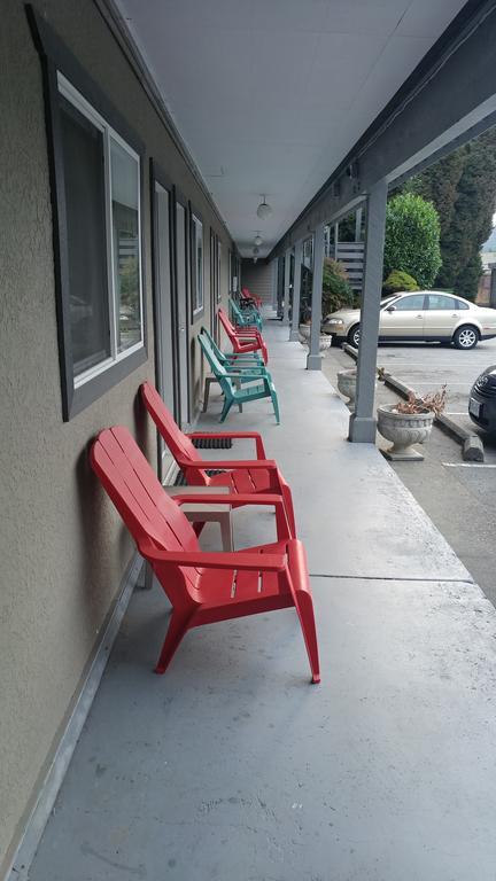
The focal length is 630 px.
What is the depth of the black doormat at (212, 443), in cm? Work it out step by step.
Edges: (192, 443), (232, 443)
True size: about 34.2 cm
Apparent size = 232 - 192 = 40 px
Distance from the camera = focal length * true size / apparent size = 630 * 34.2 / 40 = 538.6 cm
